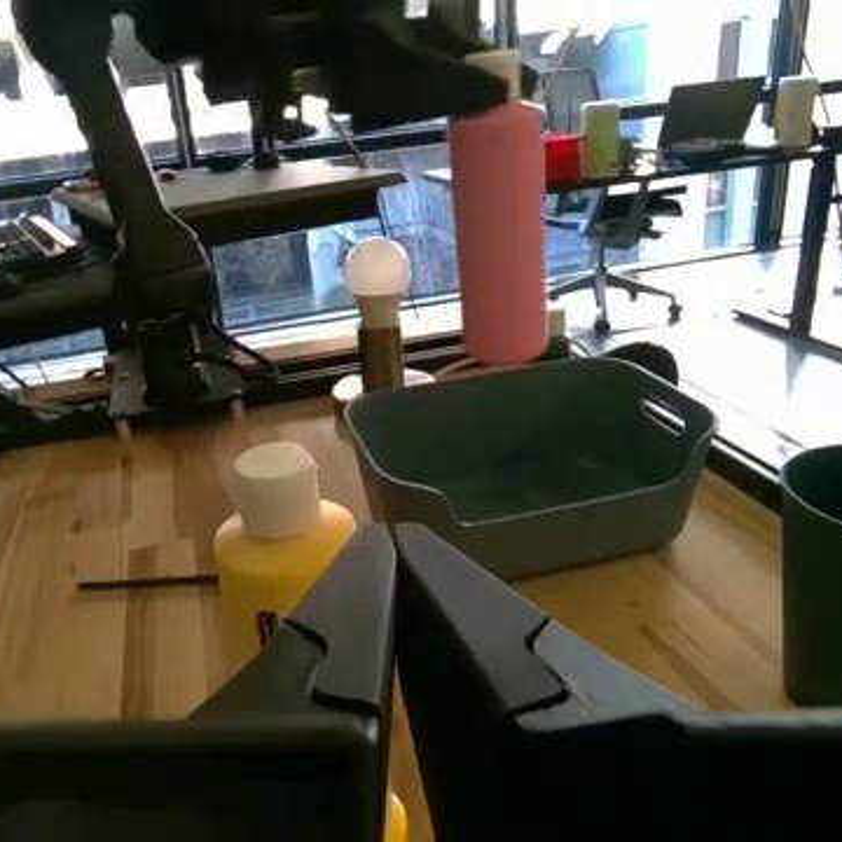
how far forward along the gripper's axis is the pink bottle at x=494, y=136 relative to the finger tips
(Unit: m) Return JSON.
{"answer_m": 0.308}

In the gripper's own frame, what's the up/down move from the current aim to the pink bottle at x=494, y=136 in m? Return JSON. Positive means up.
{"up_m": 0.055}

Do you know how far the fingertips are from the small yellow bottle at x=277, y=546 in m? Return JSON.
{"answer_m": 0.141}

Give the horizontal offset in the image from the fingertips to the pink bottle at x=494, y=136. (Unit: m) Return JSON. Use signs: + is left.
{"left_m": -0.071}

